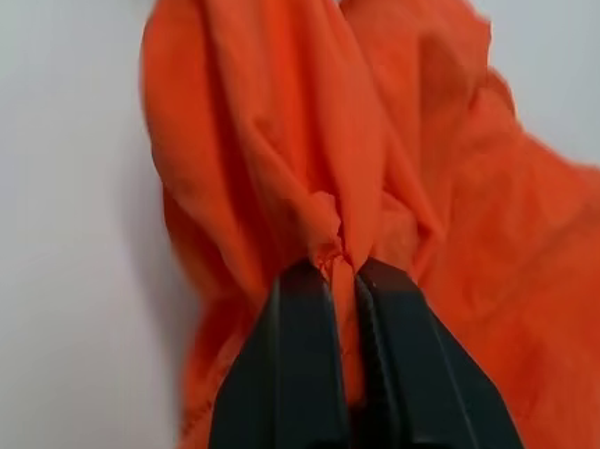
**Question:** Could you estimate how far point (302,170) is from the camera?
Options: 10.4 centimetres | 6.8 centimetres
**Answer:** 10.4 centimetres

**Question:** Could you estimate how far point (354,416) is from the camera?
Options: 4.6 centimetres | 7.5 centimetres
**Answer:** 7.5 centimetres

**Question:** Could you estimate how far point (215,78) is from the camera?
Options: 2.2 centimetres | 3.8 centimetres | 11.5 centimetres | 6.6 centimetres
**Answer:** 11.5 centimetres

